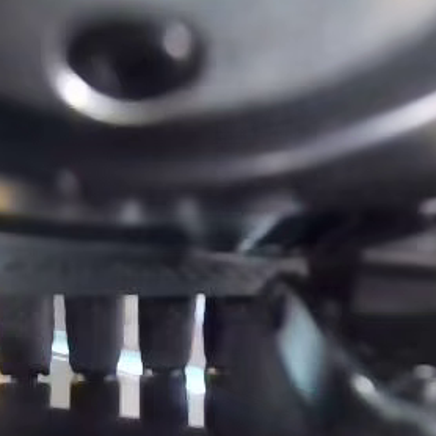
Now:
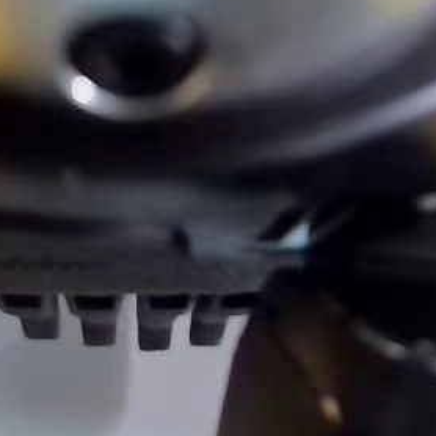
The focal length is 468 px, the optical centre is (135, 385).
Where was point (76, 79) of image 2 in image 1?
moved
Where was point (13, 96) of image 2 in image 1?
on the gripper
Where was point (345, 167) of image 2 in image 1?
on the gripper
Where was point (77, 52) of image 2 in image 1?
on the gripper
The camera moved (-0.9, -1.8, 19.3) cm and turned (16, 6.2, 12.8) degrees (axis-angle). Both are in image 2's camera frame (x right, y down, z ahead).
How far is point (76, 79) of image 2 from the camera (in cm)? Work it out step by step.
Same point in image 1: it moved, so can't triangulate
Depth ≈ 4.2 cm
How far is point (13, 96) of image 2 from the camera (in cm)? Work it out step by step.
Same point in image 1: it moves with the camera, so can't triangulate
Depth ≈ 4.3 cm
